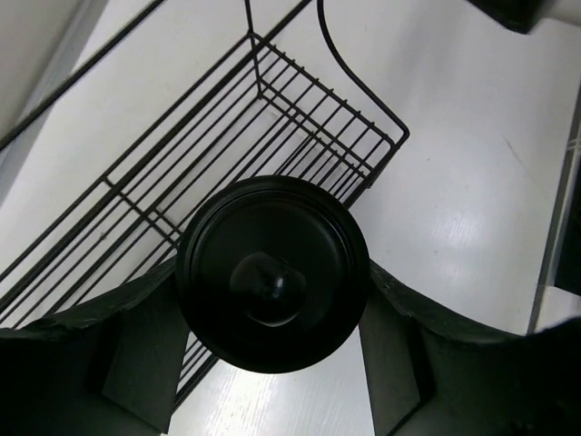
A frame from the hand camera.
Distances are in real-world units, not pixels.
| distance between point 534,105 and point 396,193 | 0.244 m |
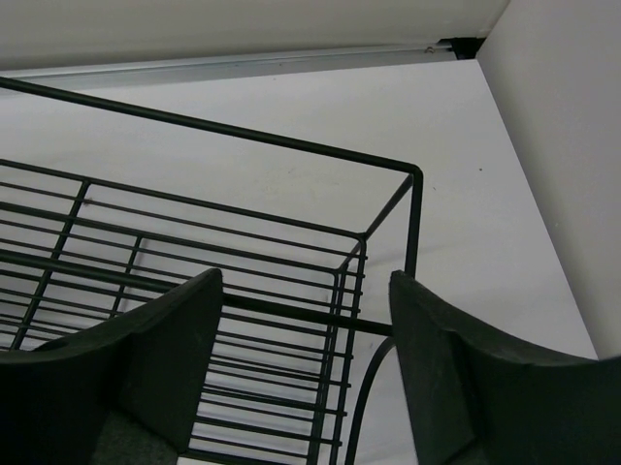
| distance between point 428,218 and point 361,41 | 0.273 m |
